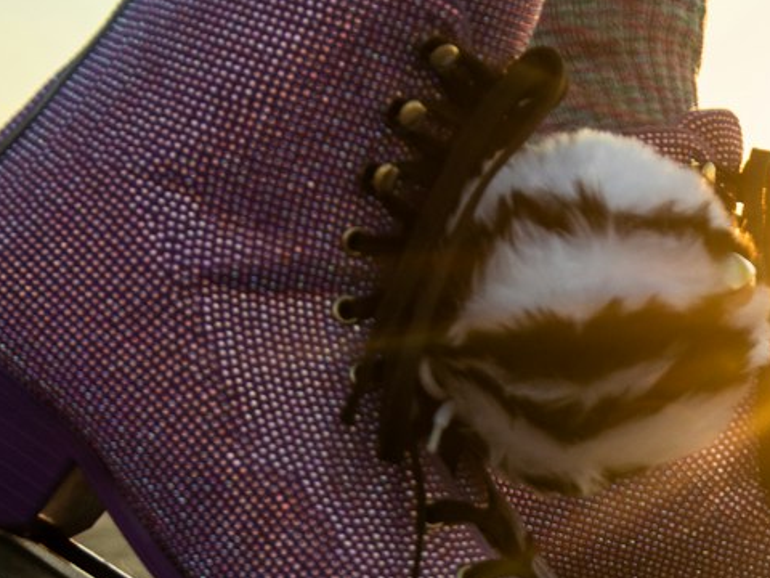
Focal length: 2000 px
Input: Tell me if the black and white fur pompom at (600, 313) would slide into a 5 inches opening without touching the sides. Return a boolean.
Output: true
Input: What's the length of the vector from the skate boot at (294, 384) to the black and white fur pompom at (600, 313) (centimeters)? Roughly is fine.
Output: Going straight from the skate boot at (294, 384) to the black and white fur pompom at (600, 313) covers 8 centimeters.
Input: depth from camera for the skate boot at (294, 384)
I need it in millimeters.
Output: Seen from the camera, the skate boot at (294, 384) lies at a depth of 518 millimeters.
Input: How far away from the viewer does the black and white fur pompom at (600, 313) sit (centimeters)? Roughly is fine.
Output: The distance between the lens and the black and white fur pompom at (600, 313) is 50 centimeters.
